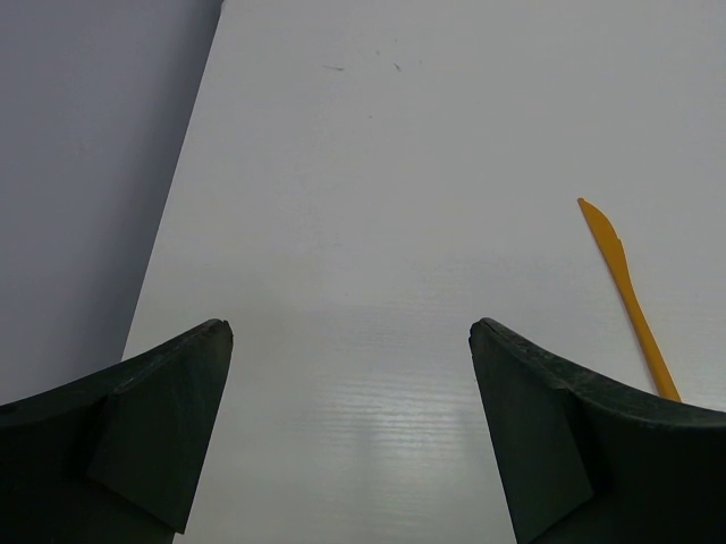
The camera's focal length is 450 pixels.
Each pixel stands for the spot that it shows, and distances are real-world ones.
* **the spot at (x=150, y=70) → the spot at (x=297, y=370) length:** 11.4 inches
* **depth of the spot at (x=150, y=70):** 14.8 inches
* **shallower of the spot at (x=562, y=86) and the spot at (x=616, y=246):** the spot at (x=616, y=246)
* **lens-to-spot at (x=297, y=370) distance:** 11.1 inches
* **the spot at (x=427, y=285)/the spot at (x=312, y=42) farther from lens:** the spot at (x=312, y=42)
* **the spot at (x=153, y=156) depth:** 14.7 inches
